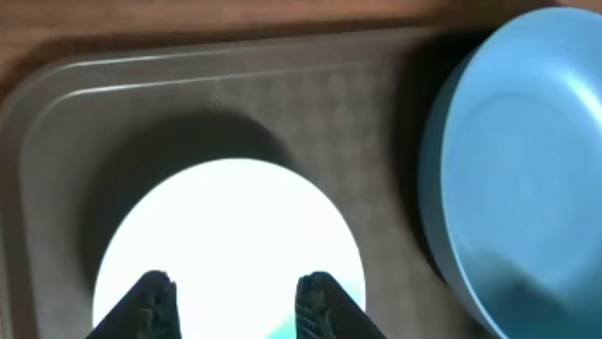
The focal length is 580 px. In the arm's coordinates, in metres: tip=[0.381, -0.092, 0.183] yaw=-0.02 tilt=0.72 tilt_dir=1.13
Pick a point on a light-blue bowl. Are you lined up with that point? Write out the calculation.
Light-blue bowl: pixel (569, 189)
Where the gripper would land, going straight down: (106, 247)
Error right in the picture ≈ 0.295 m
Error up in the picture ≈ 0.030 m
Picture right, in the arm's axes = (cos(yaw), sin(yaw)) = (cos(-0.02), sin(-0.02)) = (1.000, -0.020)
Picture up, in the arm's axes = (-sin(yaw), cos(yaw)) = (0.020, 1.000)
Move = error right * picture right + error up * picture up = 0.295 * (1.000, -0.020) + 0.030 * (0.020, 1.000) = (0.296, 0.024) m
Goal = tip + move = (0.381, -0.092) + (0.296, 0.024) = (0.677, -0.068) m
Length of the move = sqrt(0.296^2 + 0.024^2) = 0.297 m
Lined up (within 0.02 m)? 0.297 >= 0.02, so no
